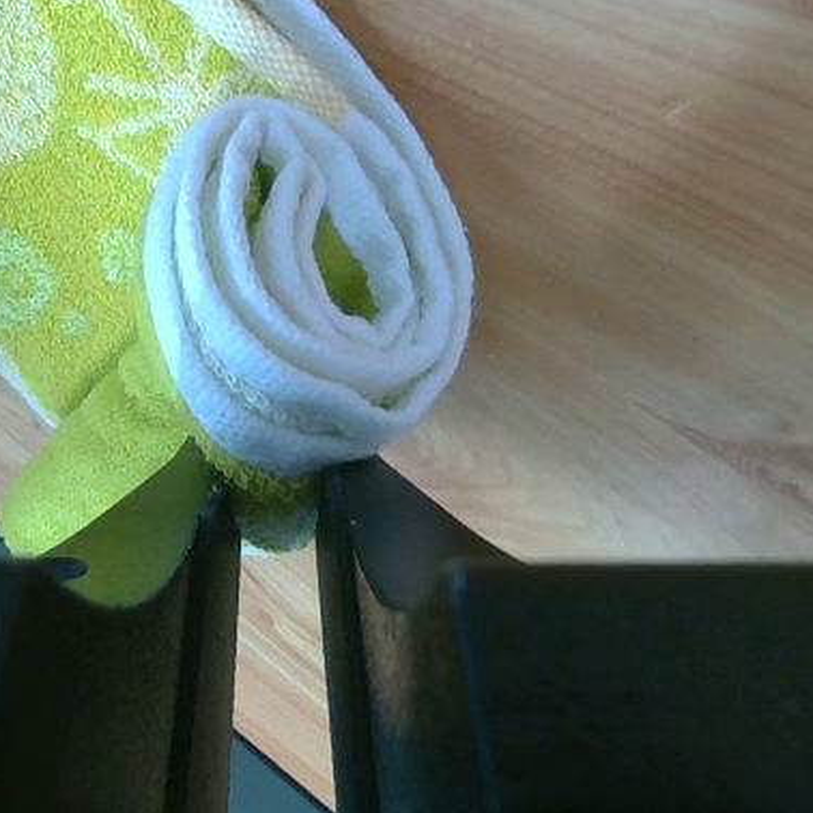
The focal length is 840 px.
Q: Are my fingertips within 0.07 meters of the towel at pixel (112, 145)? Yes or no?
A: yes
